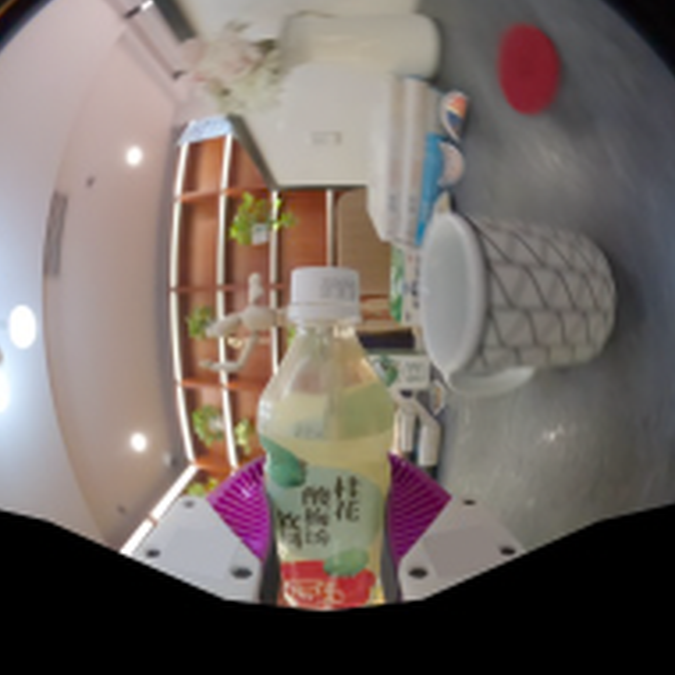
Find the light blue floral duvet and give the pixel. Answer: Not in frame.
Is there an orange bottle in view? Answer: No.
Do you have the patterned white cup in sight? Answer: Yes.
